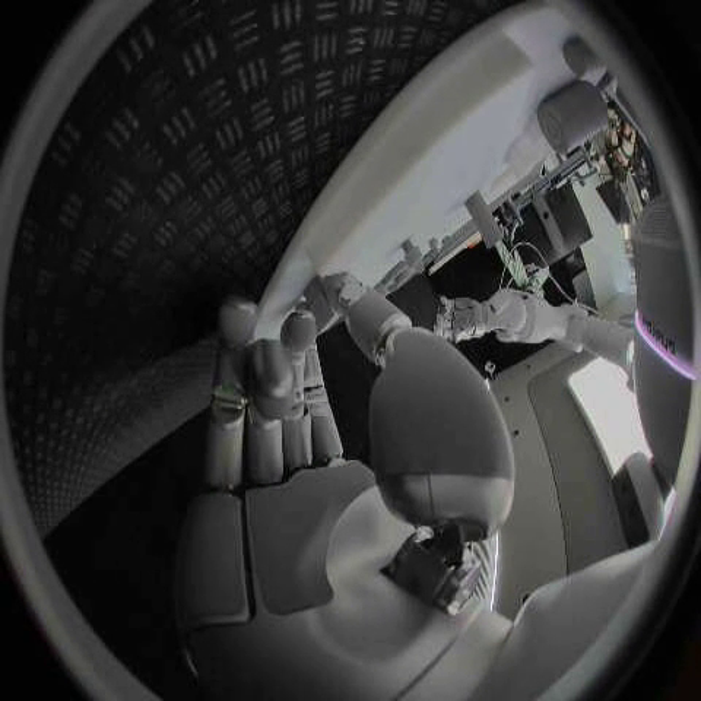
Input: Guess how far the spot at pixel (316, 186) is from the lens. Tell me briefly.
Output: It's 6.3 centimetres away.
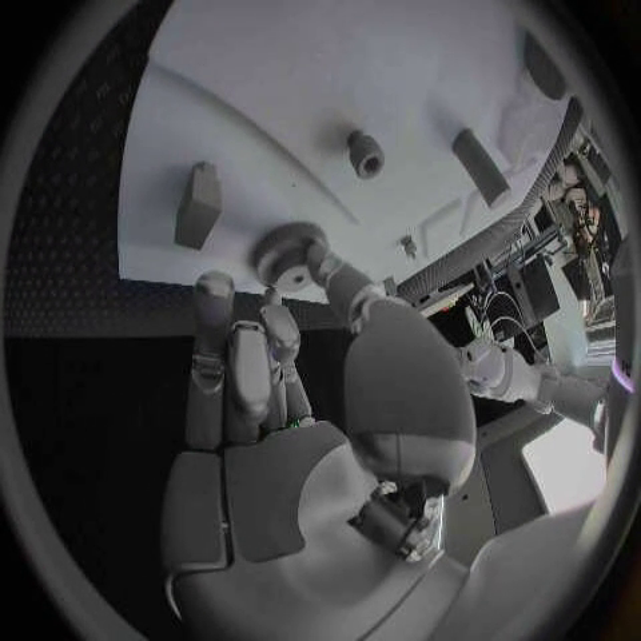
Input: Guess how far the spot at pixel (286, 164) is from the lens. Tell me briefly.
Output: It's 7.7 centimetres away.
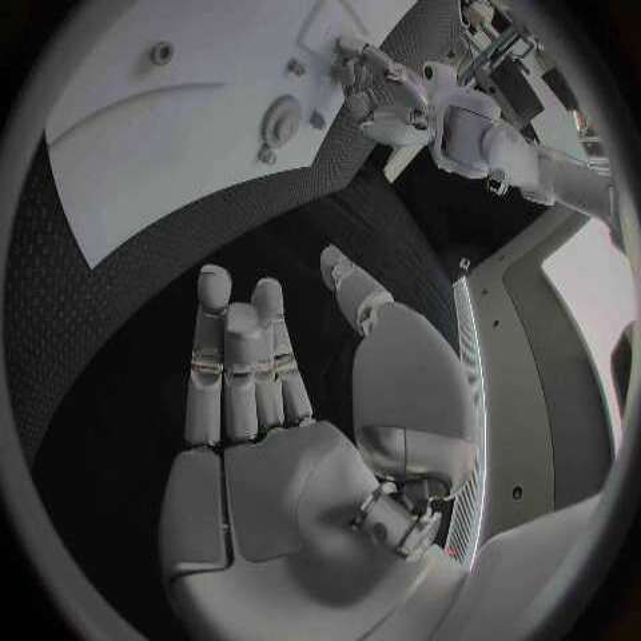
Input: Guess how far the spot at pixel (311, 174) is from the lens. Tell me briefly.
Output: It's 39.1 centimetres away.
